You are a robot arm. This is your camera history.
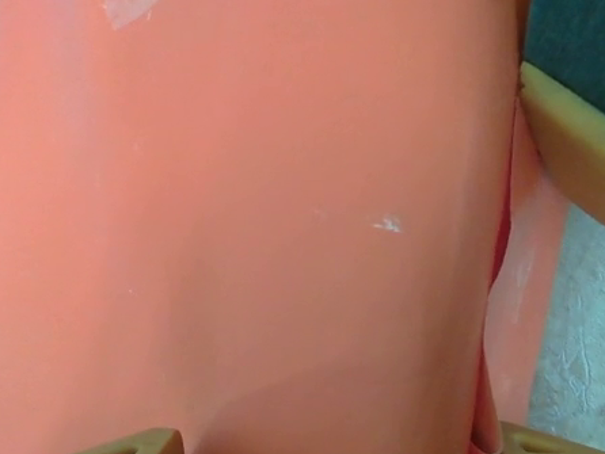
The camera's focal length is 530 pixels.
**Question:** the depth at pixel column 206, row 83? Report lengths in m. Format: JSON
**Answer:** {"estimate_m": 0.108}

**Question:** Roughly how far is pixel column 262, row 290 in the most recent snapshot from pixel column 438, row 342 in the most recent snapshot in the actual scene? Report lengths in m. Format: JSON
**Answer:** {"estimate_m": 0.031}

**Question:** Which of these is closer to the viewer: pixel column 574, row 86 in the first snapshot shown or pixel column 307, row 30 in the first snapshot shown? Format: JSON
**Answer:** {"estimate": "pixel column 574, row 86 in the first snapshot shown"}

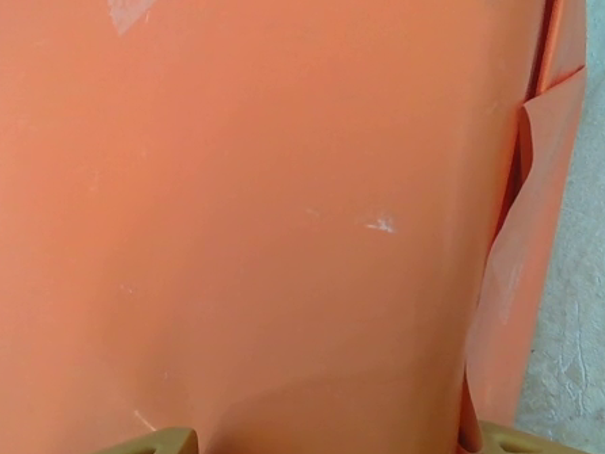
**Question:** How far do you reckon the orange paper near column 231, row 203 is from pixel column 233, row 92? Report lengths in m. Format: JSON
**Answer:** {"estimate_m": 0.022}

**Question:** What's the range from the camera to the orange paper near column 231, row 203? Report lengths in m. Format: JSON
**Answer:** {"estimate_m": 0.099}

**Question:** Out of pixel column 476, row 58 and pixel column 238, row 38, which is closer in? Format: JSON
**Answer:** {"estimate": "pixel column 476, row 58"}

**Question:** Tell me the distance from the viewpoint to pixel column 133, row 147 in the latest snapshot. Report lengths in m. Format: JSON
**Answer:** {"estimate_m": 0.117}

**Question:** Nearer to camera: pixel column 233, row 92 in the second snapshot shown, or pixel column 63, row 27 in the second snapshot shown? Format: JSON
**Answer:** {"estimate": "pixel column 233, row 92 in the second snapshot shown"}

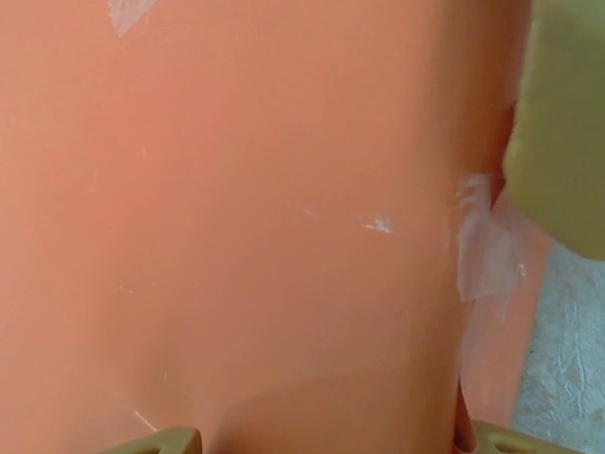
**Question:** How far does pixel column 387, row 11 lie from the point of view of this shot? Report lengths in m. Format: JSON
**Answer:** {"estimate_m": 0.087}

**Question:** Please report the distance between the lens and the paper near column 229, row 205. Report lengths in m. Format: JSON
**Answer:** {"estimate_m": 0.099}

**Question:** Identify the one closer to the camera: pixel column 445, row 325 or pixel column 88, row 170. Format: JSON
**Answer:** {"estimate": "pixel column 445, row 325"}

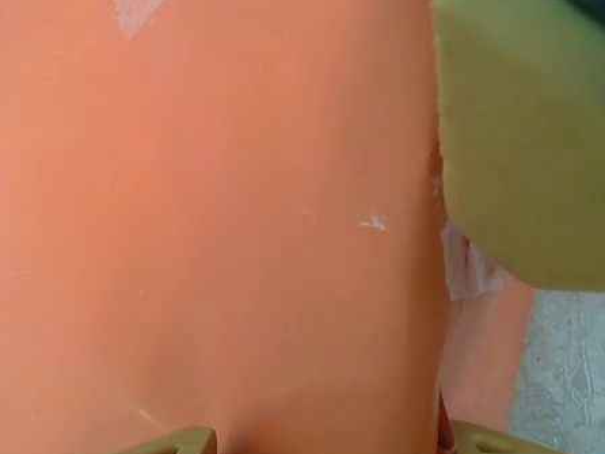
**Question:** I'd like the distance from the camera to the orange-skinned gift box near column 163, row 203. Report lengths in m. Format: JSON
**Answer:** {"estimate_m": 0.111}

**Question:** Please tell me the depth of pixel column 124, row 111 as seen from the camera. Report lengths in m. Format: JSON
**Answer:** {"estimate_m": 0.124}

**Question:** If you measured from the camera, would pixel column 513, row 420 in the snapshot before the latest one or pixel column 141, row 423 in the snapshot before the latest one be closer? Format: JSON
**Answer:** {"estimate": "pixel column 141, row 423 in the snapshot before the latest one"}

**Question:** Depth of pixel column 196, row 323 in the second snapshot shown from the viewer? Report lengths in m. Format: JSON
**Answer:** {"estimate_m": 0.098}

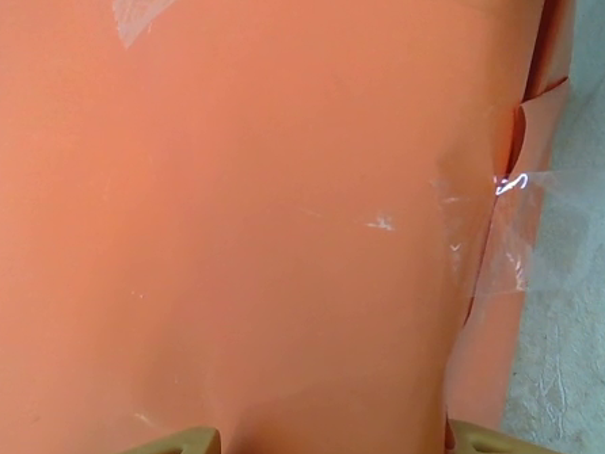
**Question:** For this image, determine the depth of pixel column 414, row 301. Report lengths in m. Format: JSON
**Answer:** {"estimate_m": 0.076}

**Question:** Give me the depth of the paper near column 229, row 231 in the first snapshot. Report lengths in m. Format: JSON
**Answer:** {"estimate_m": 0.097}

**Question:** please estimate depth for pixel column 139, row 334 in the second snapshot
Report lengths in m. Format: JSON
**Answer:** {"estimate_m": 0.106}

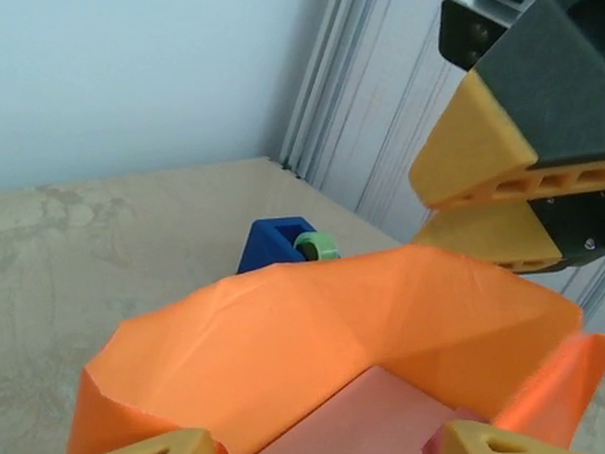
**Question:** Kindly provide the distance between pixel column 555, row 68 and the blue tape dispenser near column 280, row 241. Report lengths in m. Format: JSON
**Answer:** {"estimate_m": 0.320}

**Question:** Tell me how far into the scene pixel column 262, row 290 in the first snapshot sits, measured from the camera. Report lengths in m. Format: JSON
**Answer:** {"estimate_m": 0.090}

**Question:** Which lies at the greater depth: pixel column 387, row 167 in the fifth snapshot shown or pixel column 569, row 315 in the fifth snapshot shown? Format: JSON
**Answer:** {"estimate": "pixel column 569, row 315 in the fifth snapshot shown"}

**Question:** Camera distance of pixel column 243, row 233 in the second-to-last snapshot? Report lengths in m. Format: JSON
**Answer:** {"estimate_m": 0.097}

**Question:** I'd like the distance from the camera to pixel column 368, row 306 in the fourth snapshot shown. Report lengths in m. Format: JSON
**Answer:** {"estimate_m": 0.079}

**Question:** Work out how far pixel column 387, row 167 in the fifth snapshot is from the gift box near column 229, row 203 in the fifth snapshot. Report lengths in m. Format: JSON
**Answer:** {"estimate_m": 0.033}

